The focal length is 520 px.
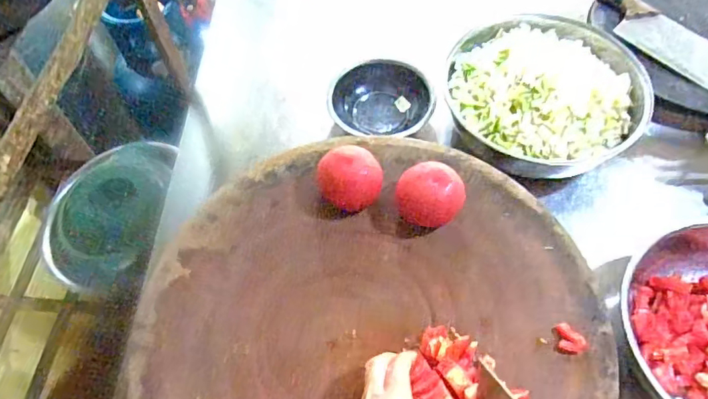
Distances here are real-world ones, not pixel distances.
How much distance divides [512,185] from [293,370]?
31.3 centimetres

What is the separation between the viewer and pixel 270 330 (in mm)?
533

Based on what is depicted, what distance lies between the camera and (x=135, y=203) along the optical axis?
843mm

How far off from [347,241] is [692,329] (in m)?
0.37

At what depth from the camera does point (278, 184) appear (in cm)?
61.3

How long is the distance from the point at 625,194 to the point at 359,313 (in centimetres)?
44.8

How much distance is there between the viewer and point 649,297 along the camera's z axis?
1.905 ft

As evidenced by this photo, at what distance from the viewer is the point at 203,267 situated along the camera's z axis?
563 mm

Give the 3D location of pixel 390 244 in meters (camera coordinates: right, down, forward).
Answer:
(0.041, 0.050, 0.581)

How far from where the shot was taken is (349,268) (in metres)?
0.56

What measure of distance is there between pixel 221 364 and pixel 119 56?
2.966 ft

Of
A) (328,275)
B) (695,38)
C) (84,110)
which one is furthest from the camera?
(84,110)

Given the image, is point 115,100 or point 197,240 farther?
point 115,100

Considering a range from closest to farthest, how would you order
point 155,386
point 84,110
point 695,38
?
1. point 155,386
2. point 695,38
3. point 84,110

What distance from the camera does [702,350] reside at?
52.8 centimetres

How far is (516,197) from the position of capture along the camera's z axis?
58.5 cm

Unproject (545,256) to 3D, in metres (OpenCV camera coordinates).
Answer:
(0.204, 0.061, 0.552)

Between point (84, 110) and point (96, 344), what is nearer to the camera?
point (96, 344)

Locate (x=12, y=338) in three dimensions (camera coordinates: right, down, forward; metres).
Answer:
(-0.695, 0.284, 1.055)

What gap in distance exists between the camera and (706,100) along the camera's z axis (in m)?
0.71

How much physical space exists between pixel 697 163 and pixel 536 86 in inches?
9.68

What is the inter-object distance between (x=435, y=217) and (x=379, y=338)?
14.1 centimetres

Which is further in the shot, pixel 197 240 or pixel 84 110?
pixel 84 110
